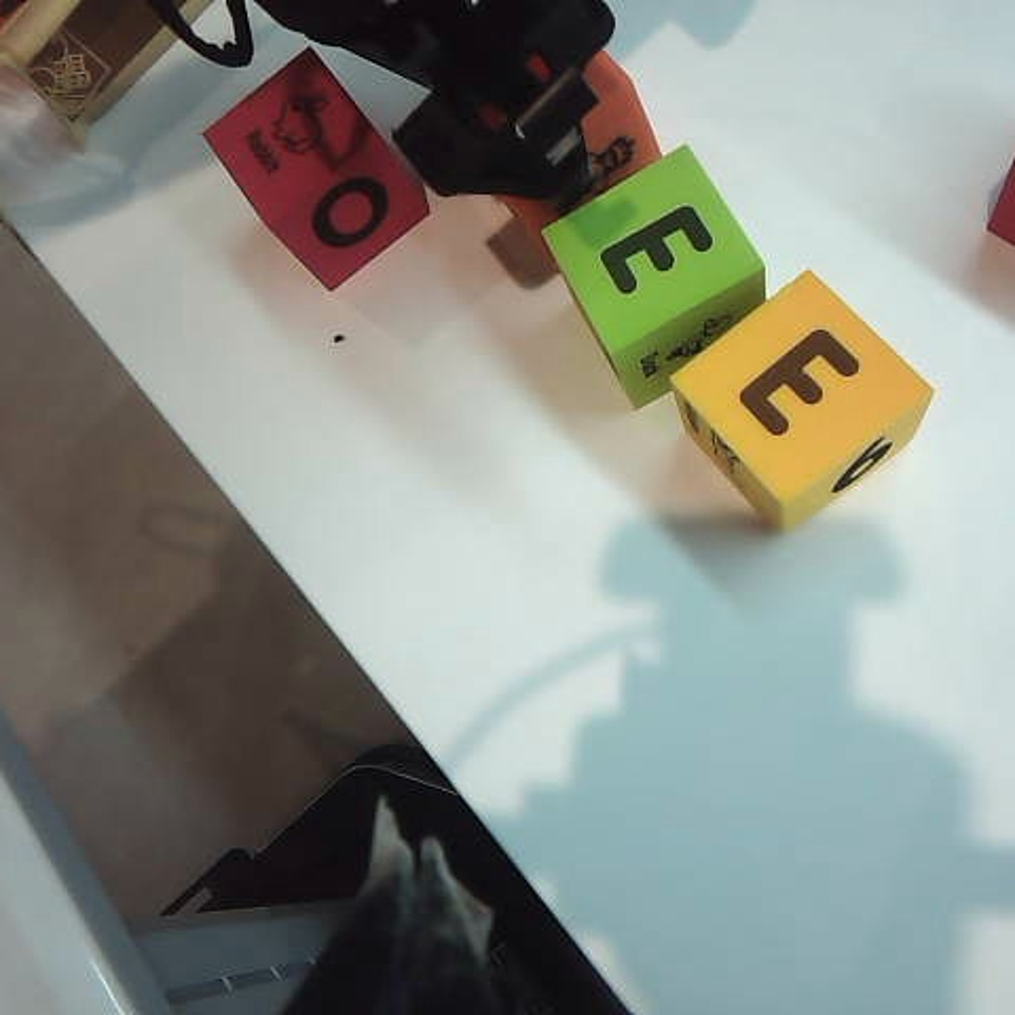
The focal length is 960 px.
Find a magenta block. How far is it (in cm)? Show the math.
Pixel: (318, 174)
Edges: (262, 217), (372, 127)
Size in pixels = sqrt((372 - 262)^2 + (217 - 127)^2) = 142 px
True size ≈ 4.9 cm
Depth = focal length * true size / size in pixels = 960 * 4.9 / 142 = 33.1 cm
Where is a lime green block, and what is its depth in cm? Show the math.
Pixel: (662, 269)
Edges: (588, 320), (740, 229)
Size in pixels = sqrt((740 - 588)^2 + (320 - 229)^2) = 177 px
True size ≈ 5.1 cm
Depth = focal length * true size / size in pixels = 960 * 5.1 / 177 = 27.7 cm
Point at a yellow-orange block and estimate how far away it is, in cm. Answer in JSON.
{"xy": [798, 402], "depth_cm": 26.6}
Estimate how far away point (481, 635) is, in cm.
32.6
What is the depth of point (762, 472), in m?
0.27
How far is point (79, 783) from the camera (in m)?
1.23
